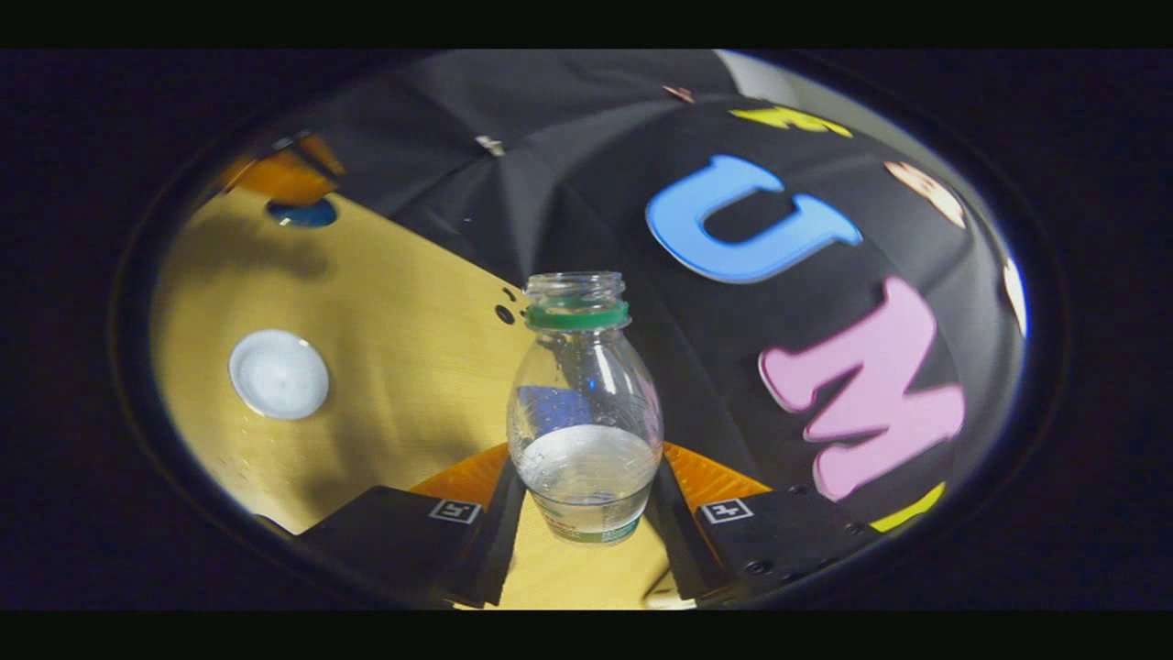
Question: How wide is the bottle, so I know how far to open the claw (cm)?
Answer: 5.5

